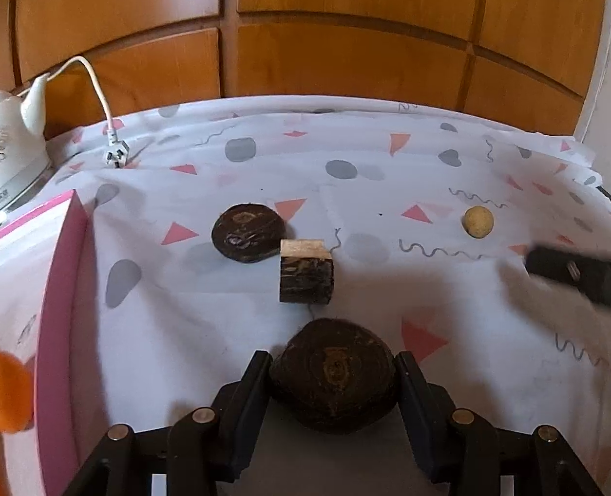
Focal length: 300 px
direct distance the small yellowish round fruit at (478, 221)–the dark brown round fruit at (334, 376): 18.1 centimetres
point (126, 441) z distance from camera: 5.8 centimetres
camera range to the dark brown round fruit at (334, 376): 9.6 centimetres
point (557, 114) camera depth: 43.8 centimetres
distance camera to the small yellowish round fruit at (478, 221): 20.8 centimetres
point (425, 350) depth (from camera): 13.4 centimetres
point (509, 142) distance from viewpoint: 41.8 centimetres
